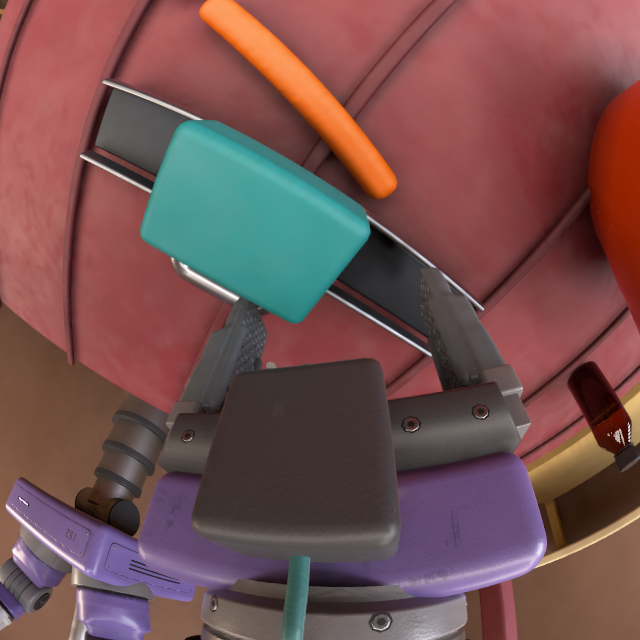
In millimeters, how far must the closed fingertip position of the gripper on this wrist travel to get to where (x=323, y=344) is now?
85

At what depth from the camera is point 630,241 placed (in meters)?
0.09

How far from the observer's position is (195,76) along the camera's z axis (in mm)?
121

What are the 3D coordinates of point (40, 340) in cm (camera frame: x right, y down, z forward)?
(-165.7, 12.2, 117.9)

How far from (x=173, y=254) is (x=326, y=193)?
7.1cm

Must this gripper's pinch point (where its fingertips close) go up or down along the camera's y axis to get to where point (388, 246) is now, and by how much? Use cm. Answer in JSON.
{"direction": "up", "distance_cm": 3.4}

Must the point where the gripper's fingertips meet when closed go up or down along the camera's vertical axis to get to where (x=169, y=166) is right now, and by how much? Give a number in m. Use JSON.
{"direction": "up", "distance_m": 0.051}

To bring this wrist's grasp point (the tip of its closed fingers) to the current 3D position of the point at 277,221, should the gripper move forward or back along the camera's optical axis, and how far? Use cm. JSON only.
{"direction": "back", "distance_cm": 5.1}

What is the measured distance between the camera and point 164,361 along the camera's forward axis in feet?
0.87

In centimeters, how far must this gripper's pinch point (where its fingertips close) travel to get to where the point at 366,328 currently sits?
7.4

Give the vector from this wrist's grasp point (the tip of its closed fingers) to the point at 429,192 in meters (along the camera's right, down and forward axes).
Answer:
(0.057, -0.069, 0.002)

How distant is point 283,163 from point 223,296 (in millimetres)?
83

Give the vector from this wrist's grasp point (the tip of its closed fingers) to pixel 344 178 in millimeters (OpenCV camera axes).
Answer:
(5, -75, 2)

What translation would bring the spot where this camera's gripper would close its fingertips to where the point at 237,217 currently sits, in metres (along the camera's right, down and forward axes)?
(-0.042, -0.030, -0.052)

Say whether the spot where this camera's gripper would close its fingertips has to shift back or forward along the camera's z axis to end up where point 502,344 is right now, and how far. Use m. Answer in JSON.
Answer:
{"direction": "forward", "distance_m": 0.069}

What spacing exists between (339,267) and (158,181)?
0.273 ft

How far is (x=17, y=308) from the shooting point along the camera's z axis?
242 millimetres

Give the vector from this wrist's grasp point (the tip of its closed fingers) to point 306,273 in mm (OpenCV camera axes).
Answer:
(-15, -10, -39)

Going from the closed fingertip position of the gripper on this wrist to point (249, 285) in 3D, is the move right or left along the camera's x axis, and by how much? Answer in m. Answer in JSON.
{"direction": "left", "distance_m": 0.040}

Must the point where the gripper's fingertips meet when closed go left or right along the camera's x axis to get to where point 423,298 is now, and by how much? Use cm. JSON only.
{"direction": "right", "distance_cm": 4.3}
